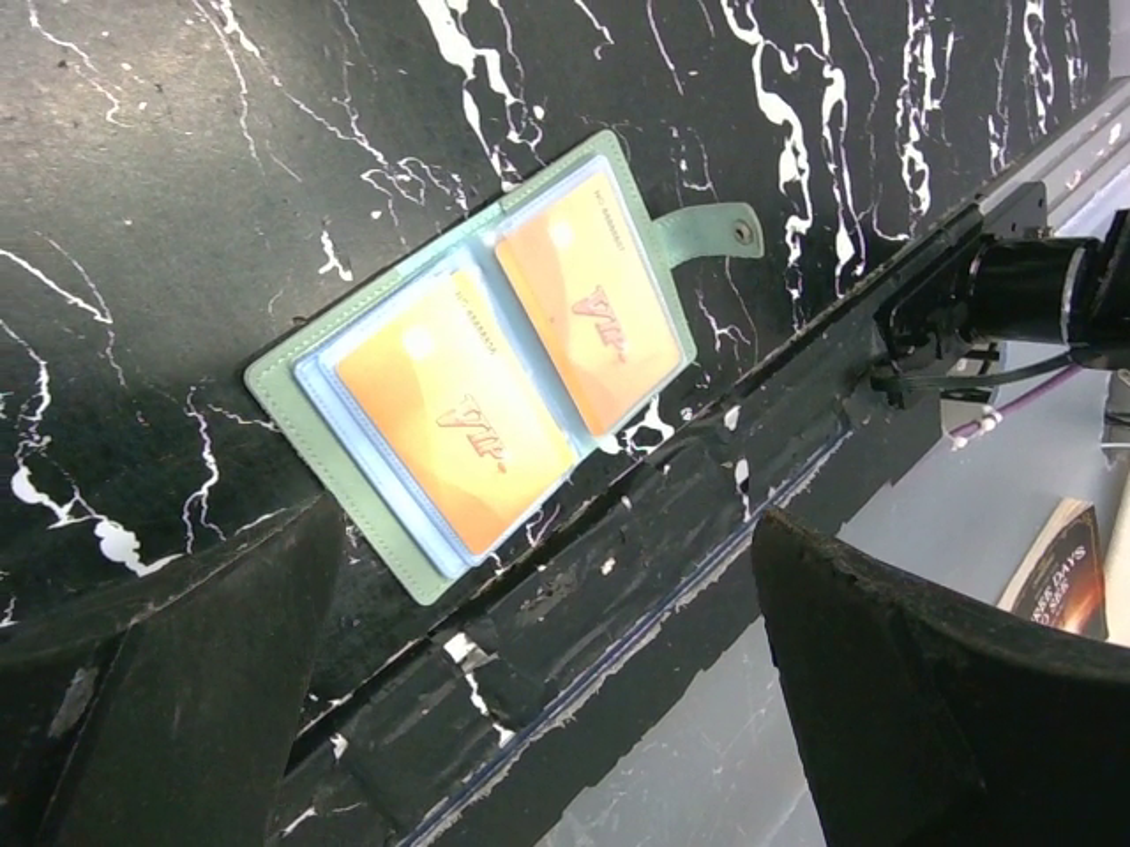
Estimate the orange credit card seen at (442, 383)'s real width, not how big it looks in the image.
0.052 metres
